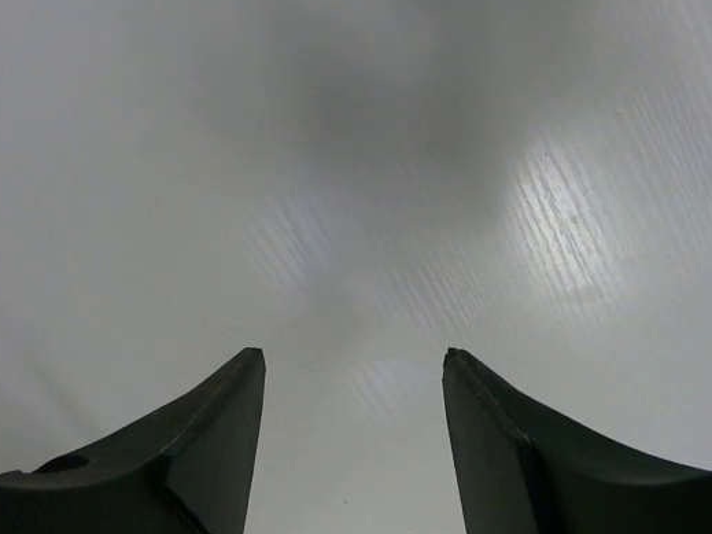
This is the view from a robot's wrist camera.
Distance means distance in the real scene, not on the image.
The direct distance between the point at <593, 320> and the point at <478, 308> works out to 2.0 inches.
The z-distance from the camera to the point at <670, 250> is 8.4 inches.
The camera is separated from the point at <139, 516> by 2.5 inches.
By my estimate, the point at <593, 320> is 9.2 inches from the camera.
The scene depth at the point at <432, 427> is 10.7 inches.
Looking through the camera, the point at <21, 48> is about 9.2 inches away.
